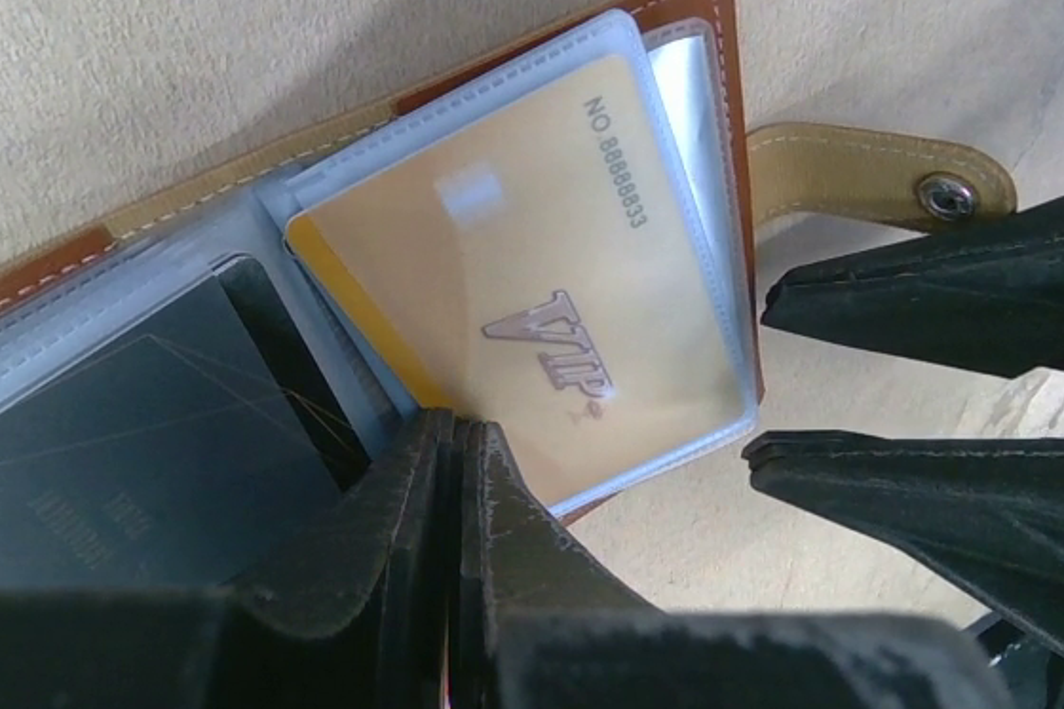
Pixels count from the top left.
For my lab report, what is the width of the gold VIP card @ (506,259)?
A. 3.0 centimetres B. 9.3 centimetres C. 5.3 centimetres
C.
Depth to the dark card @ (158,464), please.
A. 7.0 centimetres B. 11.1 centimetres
B.
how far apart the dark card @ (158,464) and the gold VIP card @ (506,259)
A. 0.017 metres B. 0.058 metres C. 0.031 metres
B.
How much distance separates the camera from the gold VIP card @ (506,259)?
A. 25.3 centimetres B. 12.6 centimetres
B.
